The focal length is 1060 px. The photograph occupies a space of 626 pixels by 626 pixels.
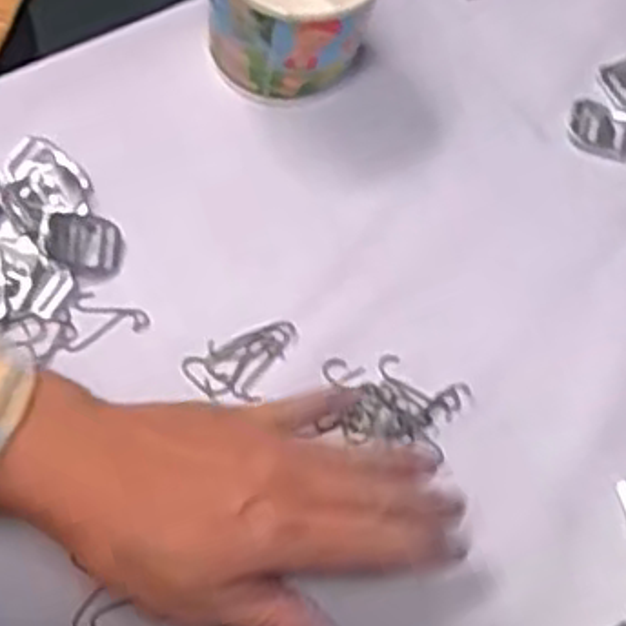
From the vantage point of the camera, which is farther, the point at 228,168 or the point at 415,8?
the point at 415,8

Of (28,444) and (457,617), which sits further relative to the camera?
(457,617)

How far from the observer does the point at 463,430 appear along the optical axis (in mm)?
497

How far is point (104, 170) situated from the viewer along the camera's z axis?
0.545 meters

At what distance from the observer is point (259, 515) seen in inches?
14.73

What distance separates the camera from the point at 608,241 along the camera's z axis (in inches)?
22.21

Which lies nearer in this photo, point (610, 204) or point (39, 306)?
point (39, 306)

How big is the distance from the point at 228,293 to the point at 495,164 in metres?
0.164

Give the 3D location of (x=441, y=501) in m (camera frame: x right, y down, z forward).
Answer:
(0.053, 0.078, 0.438)

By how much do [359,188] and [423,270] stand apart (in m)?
0.056

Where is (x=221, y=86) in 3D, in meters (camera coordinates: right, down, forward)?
(-0.049, -0.119, 0.565)

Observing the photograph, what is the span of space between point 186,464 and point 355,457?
84mm

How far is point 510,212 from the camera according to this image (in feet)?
1.837

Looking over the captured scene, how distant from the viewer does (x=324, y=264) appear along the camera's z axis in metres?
0.528

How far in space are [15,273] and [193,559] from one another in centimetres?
19.5

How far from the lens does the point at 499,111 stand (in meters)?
0.588

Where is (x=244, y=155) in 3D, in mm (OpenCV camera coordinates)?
(-36, -81, 554)

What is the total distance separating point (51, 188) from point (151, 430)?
0.608ft

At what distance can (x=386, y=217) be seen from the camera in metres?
0.547

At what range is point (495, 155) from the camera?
0.575 metres

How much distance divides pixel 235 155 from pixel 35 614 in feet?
0.832

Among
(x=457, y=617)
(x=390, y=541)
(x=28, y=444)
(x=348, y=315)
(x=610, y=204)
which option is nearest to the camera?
(x=28, y=444)

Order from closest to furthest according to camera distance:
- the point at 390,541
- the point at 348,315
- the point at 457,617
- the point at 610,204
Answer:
the point at 390,541 → the point at 457,617 → the point at 348,315 → the point at 610,204
